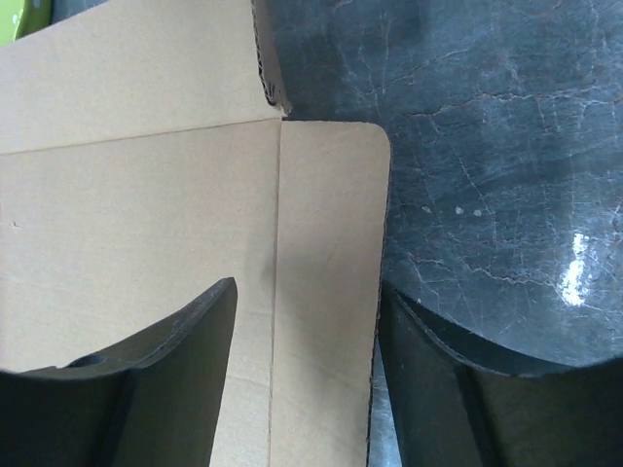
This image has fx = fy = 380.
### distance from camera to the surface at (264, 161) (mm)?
152 mm

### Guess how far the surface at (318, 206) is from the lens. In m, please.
0.138 m

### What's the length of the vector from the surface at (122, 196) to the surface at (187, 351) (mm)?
140 mm

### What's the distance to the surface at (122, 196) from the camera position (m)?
0.199 m

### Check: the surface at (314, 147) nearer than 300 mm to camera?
Yep

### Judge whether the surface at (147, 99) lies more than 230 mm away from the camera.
Nope

